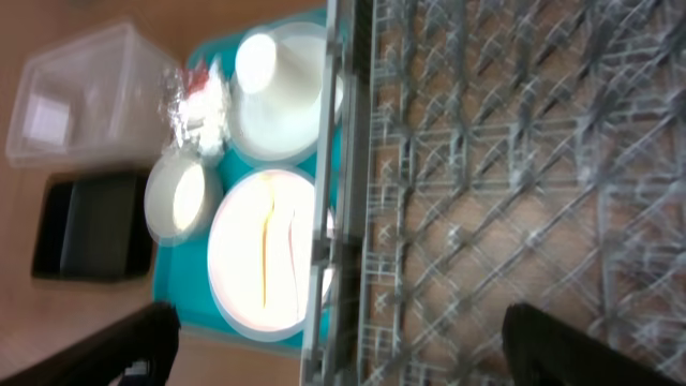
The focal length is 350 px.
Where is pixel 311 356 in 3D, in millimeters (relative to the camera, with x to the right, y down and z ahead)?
(-23, 134, 281)

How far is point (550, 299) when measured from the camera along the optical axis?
28.5 cm

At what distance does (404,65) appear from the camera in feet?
1.235

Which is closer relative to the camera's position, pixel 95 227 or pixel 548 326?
pixel 548 326

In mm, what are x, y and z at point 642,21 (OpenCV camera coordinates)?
(251, -141, 287)

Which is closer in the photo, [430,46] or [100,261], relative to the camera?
[430,46]

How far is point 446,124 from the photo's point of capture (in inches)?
13.56

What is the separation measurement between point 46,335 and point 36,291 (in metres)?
0.095

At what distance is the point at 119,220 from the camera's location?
58.0 cm

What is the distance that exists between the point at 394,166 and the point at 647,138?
0.678ft

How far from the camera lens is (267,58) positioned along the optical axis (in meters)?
0.371

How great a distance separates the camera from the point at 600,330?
10.41 inches

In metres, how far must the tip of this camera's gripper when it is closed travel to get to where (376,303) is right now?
0.264

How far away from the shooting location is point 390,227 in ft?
1.155

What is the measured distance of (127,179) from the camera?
1.935 ft

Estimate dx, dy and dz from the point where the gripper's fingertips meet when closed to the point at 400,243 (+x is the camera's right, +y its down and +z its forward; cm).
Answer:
(6.0, 1.7, 25.0)

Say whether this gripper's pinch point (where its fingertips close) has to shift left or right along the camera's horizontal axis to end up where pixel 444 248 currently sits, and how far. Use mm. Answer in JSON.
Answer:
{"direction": "right", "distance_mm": 99}

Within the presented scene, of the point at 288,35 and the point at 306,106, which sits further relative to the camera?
the point at 288,35

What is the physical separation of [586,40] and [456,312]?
0.268 m

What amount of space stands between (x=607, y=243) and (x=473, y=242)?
0.330ft

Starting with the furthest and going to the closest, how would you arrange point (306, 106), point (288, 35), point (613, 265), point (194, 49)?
point (194, 49) > point (288, 35) > point (306, 106) > point (613, 265)

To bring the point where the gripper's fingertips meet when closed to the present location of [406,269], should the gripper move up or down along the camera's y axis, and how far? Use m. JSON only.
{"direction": "down", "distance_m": 0.042}

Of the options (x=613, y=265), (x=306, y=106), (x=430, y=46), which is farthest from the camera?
(x=306, y=106)

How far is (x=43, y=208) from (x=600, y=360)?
2.683ft

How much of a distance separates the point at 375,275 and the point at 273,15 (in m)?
0.397

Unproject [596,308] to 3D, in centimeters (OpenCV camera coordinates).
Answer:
(20.0, 9.1, 26.8)

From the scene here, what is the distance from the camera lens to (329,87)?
1.024ft
